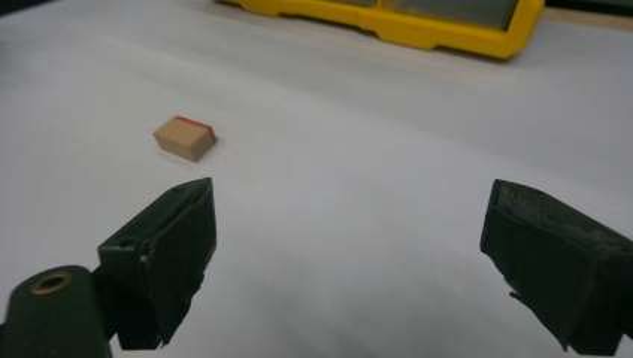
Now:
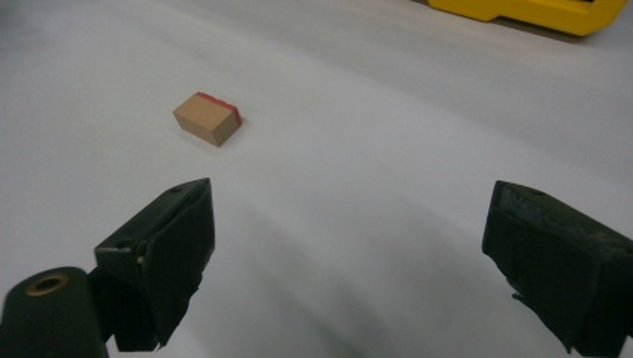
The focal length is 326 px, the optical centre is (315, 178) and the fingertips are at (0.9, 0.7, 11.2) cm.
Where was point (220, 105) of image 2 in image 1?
[196, 125]
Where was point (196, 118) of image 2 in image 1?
[174, 137]
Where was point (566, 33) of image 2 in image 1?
[493, 57]
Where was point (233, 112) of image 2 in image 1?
[208, 131]
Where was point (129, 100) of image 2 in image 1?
[111, 127]
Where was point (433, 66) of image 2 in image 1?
[385, 87]
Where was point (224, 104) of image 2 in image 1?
[200, 125]
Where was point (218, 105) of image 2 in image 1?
[195, 125]
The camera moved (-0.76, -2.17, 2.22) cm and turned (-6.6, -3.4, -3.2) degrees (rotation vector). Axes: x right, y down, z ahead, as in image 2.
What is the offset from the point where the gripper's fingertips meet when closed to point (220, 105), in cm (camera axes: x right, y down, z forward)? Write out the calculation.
Same point in image 1: (196, 125)
Lens distortion: small
Corrected for the turn = (196, 125) rotated by (6.6, 3.4, 3.2) degrees = (219, 81)
Parallax in y = 81 - 105 = -24 px
Pixels from centre = 81 - 178 = -97 px
Depth = (focal length · move down - pixels from centre · move ahead) / parallax = (326 · (-2.17) - (-97) · 2.22) / (-24) = (-707.42 - (-215.34)) / (-24) = -492.08 / (-24) = 20.5 cm
Right of the camera ≈ -6.1 cm
Down from the camera ≈ -4.7 cm
From the fingertips = (right, down, depth) - fingertips = (-6.1, -4.7, 20.5) - (0.9, 0.7, 11.2) = (-7.0, -5.4, 9.3) cm
Between the fingers? no
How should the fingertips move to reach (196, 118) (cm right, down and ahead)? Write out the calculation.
Same point in image 1: (174, 137)
Lens distortion: small
Corrected for the turn = (174, 137) rotated by (6.6, 3.4, 3.2) degrees = (197, 92)
Parallax in y = 92 - 118 = -26 px
Pixels from centre = 92 - 178 = -86 px
Depth = (focal length · move down - pixels from centre · move ahead) / parallax = (326 · (-2.17) - (-86) · 2.22) / (-26) = (-707.42 - (-190.92)) / (-26) = -516.5 / (-26) = 19.9 cm
Right of the camera = (x - centre x) · depth / focal length = (196 - 315) · 19.9 / 326 = -7.3 cm
Down from the camera = (y - centre y) · depth / focal length = (118 - 178) · 19.9 / 326 = -3.7 cm
From the fingertips = (right, down, depth) - fingertips = (-7.3, -3.7, 19.9) - (0.9, 0.7, 11.2) = (-8.2, -4.4, 8.7) cm
Between the fingers? no
